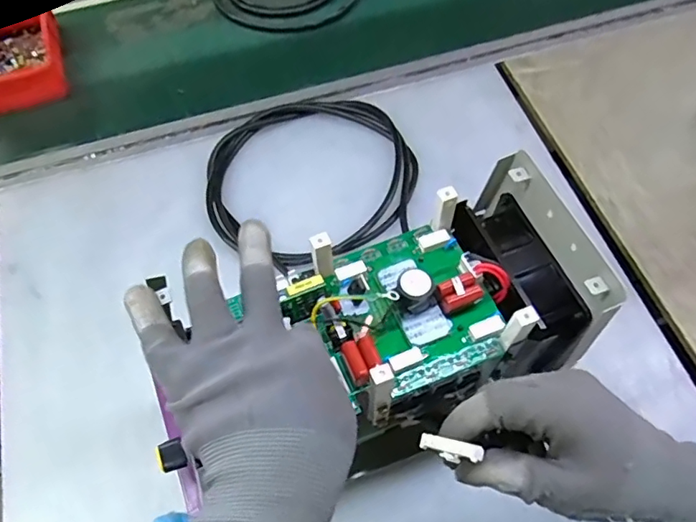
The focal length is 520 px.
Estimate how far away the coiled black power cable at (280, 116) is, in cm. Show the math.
Endpoints: (205, 186), (416, 186)
Physical size ≈ 26.4 cm
Size in pixels = 416 − 205 = 211 px
Distance from the camera = focal length × physical size ÷ size in pixels = 520 × 26.4 ÷ 211 = 65.1 cm
